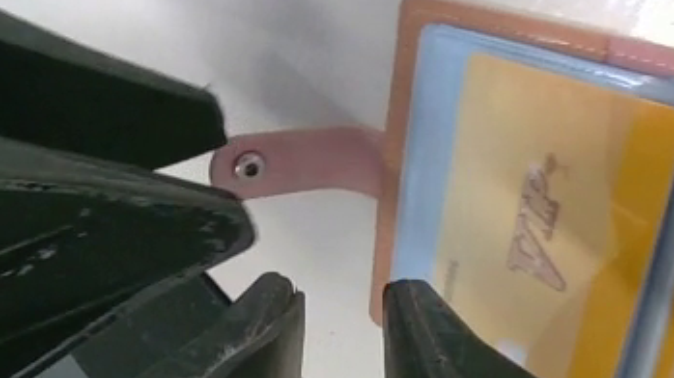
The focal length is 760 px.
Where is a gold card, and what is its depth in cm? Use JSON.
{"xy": [562, 168], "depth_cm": 18.0}
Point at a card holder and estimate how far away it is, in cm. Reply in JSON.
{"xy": [665, 226], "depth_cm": 16.7}
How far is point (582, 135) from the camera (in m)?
0.175
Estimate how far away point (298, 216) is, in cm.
25.6
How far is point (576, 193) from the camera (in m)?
0.180
